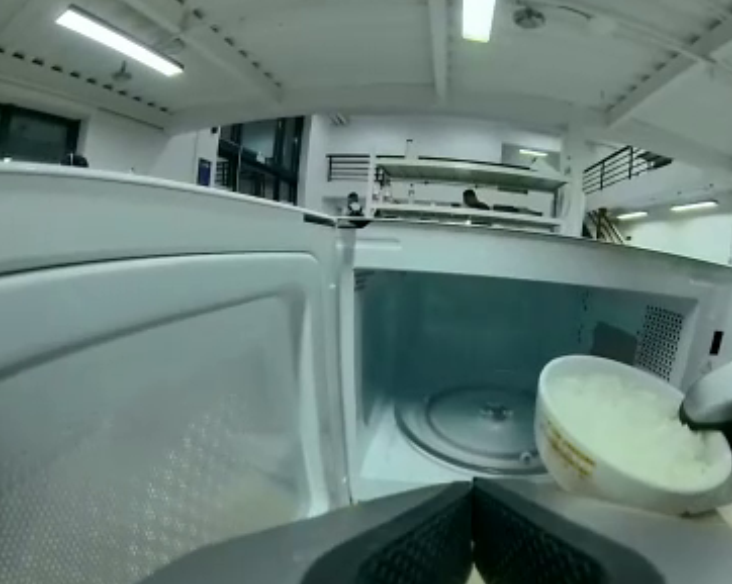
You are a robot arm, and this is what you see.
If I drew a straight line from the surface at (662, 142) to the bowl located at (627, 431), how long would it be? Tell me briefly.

Roughly 449.8 cm.

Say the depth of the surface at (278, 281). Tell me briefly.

Roughly 16.2 cm.

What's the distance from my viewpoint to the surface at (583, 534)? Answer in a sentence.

The surface at (583, 534) sits about 4.5 cm away.

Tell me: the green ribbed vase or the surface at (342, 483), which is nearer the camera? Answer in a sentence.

I don't see any green ribbed vase in this image.

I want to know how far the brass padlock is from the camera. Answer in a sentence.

There isn't a brass padlock in this view.

